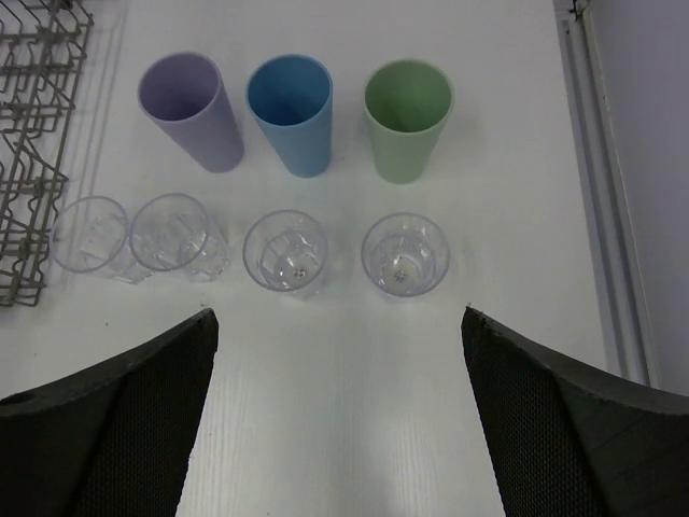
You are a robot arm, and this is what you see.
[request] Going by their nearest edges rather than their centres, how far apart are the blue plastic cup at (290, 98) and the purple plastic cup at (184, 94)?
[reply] 2.2 cm
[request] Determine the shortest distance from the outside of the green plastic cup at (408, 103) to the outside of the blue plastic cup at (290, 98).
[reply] 3.1 cm
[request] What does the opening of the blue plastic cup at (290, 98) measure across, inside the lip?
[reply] 8.0 cm
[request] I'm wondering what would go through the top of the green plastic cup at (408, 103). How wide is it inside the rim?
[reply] 7.9 cm
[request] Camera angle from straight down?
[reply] 17 deg
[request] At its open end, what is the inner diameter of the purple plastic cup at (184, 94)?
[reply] 7.9 cm
